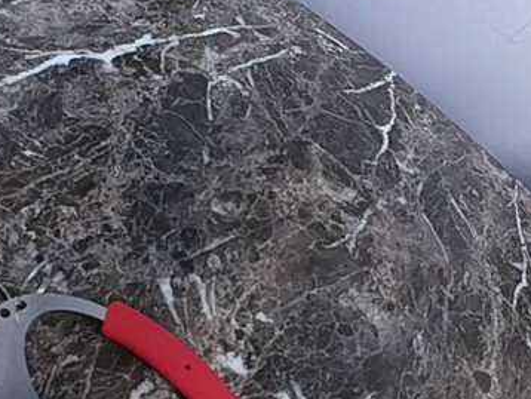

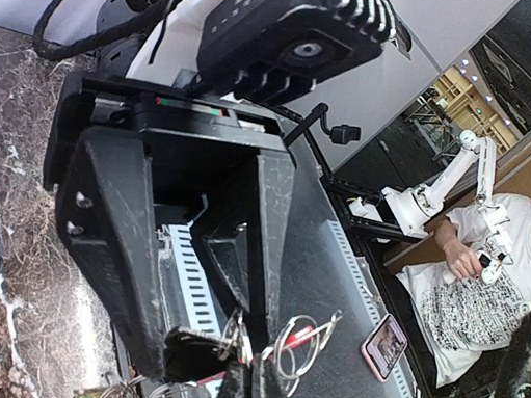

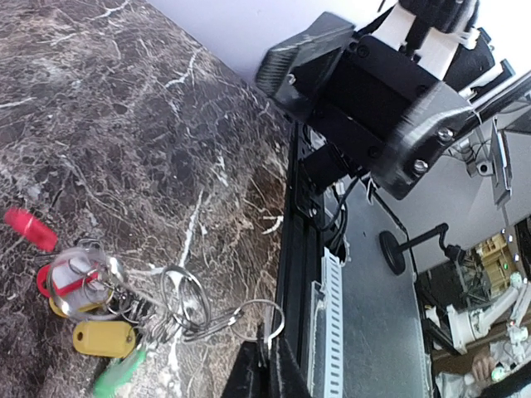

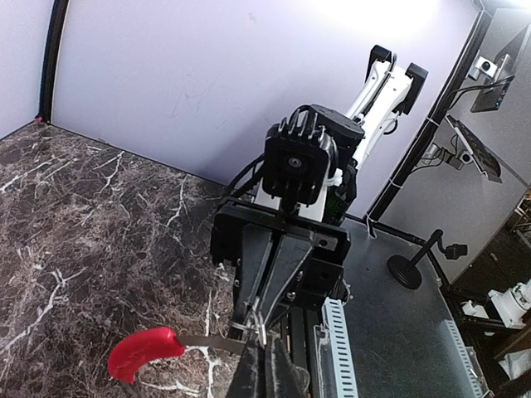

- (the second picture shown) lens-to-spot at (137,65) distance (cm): 14
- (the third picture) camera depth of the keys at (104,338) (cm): 14
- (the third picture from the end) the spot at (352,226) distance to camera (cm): 73
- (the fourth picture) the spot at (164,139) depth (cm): 71
